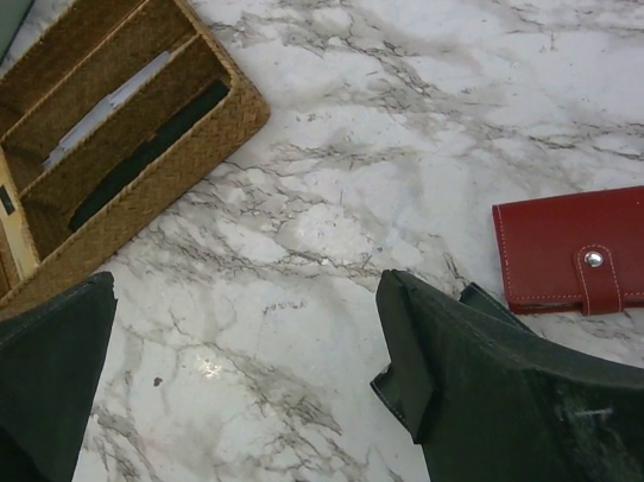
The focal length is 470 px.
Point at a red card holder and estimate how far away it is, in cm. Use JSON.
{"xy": [570, 248], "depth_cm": 29.8}
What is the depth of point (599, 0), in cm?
35.2
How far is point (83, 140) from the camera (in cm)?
44.7
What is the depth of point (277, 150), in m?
0.43
